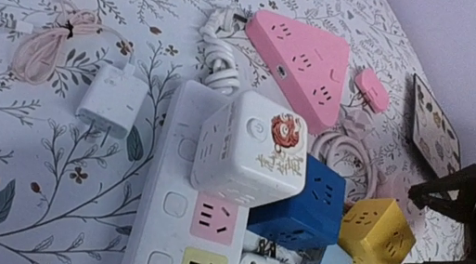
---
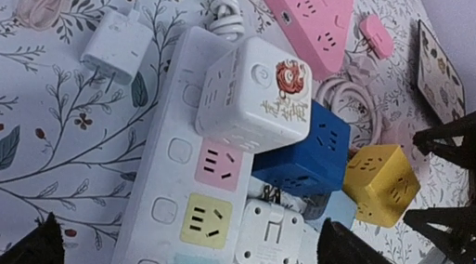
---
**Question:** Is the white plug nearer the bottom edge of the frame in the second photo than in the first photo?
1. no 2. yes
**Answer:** 1

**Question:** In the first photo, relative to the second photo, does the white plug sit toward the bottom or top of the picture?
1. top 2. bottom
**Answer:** 2

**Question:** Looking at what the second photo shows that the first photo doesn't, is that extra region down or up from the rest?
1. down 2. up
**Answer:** 1

